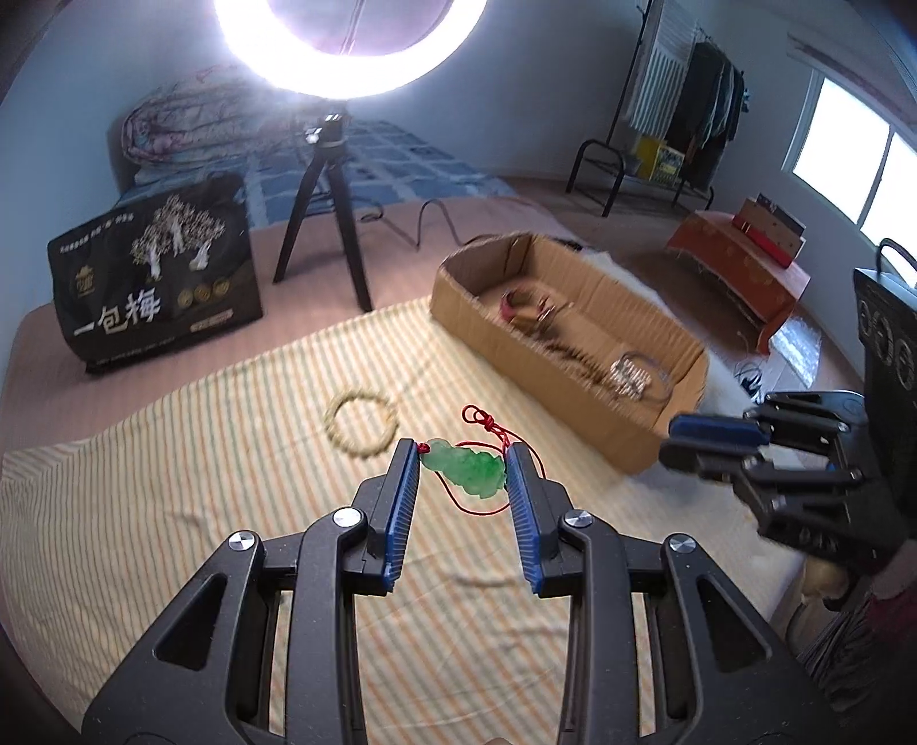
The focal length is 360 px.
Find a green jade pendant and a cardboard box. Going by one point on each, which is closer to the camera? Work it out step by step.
Green jade pendant: pixel (479, 474), depth ≈ 11.8 cm
Cardboard box: pixel (609, 321), depth ≈ 38.8 cm
Depths: 11.8 < 38.8
Closer: green jade pendant
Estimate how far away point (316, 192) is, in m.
0.591
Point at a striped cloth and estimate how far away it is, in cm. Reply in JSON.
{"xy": [466, 661], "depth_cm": 15.7}
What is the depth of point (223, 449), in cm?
22.1
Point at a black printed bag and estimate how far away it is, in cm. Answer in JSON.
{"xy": [195, 270], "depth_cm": 25.2}
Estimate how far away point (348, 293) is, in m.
0.377
